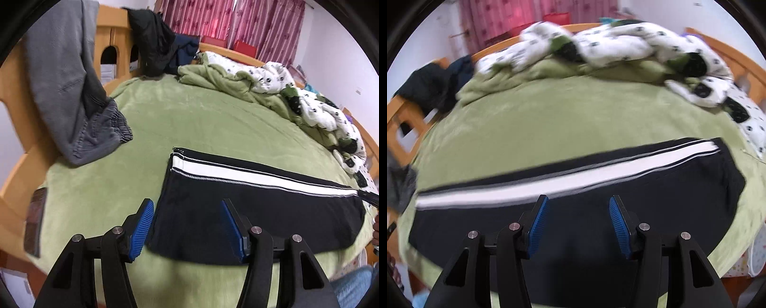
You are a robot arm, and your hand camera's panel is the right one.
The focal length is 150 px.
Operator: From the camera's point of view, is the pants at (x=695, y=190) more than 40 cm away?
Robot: No
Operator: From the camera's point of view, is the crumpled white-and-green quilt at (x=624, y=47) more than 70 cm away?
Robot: No
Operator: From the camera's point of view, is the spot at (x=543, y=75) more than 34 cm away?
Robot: Yes
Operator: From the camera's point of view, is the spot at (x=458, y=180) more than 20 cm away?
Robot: Yes
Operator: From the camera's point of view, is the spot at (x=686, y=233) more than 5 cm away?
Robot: Yes
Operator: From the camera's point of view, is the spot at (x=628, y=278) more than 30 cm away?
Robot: No
